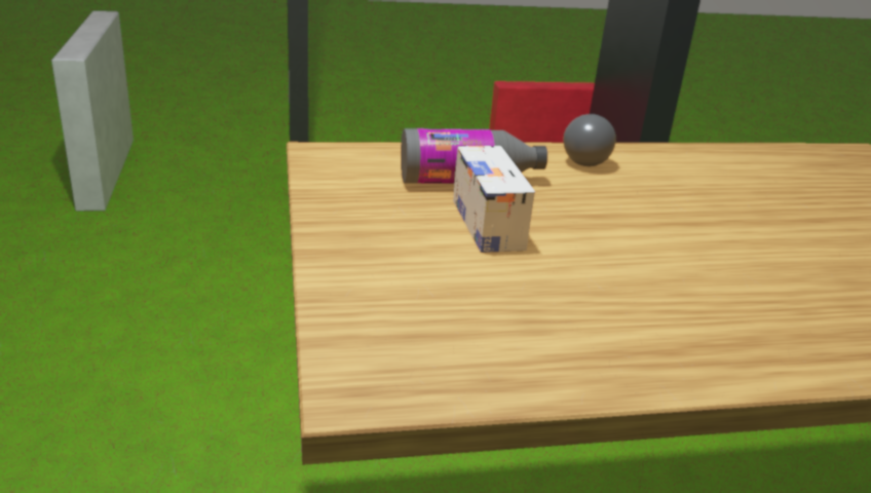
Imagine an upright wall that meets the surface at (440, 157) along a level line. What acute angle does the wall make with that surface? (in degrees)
20
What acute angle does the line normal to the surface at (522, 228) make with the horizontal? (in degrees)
0
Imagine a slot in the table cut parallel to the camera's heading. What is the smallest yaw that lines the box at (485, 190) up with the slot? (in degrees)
14
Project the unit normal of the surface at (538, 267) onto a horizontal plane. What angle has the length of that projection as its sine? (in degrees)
0
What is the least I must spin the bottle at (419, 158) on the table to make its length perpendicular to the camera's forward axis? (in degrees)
9
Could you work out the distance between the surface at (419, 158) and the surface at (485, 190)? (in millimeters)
149
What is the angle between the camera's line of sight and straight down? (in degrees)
62
